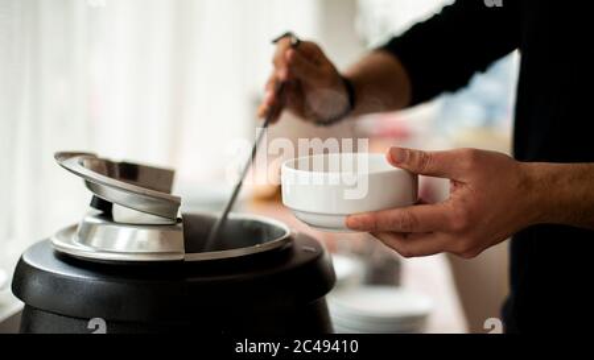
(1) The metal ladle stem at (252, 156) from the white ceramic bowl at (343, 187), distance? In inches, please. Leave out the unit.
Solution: 9.1
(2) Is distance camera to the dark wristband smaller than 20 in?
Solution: No
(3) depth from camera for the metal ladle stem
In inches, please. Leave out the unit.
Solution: 37.4
